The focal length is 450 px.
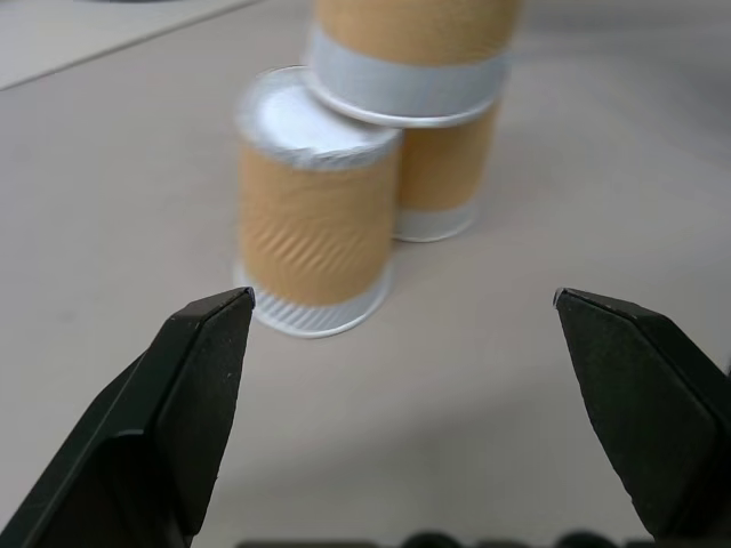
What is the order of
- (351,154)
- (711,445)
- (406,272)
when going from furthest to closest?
(406,272), (351,154), (711,445)

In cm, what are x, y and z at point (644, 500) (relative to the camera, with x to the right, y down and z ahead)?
(4.5, 3.7, 7.2)

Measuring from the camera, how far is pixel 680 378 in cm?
6.4

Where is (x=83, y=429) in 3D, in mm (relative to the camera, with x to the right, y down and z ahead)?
(-38, 21, 60)

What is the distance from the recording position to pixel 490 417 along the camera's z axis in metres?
0.163

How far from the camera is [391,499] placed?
148 millimetres

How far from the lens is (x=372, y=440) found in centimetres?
16.0

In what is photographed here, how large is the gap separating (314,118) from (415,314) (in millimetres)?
93

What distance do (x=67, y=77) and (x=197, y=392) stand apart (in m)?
0.292

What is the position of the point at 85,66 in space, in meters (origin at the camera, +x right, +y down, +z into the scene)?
(-0.176, -0.130, 0.279)

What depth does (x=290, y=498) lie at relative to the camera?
142 mm

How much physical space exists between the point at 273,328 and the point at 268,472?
0.194 ft

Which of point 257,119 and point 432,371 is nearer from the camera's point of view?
point 257,119

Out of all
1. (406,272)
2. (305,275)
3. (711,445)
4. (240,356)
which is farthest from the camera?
(406,272)

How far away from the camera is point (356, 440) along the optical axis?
0.160 meters

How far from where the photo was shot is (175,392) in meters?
0.063

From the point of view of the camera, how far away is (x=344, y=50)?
14.4 centimetres

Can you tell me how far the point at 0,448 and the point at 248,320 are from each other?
0.385ft

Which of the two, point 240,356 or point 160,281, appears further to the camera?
point 160,281

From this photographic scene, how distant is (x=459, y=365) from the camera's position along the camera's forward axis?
18.1 cm

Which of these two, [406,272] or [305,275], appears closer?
[305,275]

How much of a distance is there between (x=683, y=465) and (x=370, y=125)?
0.120 metres

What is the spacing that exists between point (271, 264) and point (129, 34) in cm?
24.7
